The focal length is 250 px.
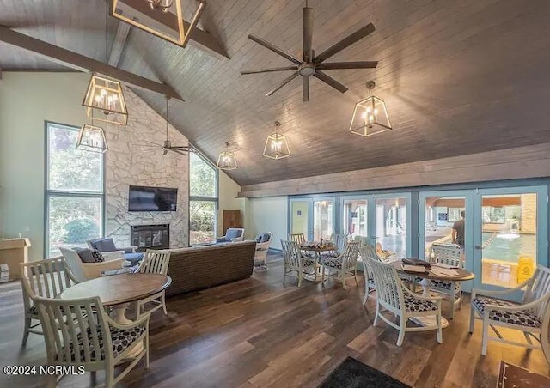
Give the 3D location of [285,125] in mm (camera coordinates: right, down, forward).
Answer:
(250, -1593, 5746)

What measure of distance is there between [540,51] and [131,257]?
25.5 ft

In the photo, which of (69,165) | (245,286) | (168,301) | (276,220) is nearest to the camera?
(168,301)

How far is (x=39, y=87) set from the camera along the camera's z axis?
6.05 meters

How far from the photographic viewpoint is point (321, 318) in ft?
11.8

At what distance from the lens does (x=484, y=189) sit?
4.65m

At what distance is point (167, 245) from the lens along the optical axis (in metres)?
8.02

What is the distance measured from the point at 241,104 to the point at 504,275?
20.5ft

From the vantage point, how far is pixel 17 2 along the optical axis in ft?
12.5

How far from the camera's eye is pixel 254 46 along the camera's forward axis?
4.19 m

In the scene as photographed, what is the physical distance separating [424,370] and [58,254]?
7.97 meters

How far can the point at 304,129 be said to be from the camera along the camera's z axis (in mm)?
5602

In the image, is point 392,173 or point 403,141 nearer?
point 403,141

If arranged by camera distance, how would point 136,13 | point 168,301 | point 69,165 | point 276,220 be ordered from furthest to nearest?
point 276,220 > point 69,165 > point 168,301 > point 136,13

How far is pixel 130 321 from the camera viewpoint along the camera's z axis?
3105 millimetres

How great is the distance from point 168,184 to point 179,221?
1.33 meters

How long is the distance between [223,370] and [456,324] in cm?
324

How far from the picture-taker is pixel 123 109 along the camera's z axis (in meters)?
3.48

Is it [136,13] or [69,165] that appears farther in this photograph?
[69,165]

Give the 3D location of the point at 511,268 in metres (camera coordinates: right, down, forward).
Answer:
(4.28, 1.34, 4.46)

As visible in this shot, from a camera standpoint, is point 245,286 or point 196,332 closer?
point 196,332

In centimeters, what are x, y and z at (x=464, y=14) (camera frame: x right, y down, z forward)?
(203, -193, 265)

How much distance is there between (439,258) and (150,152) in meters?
8.10
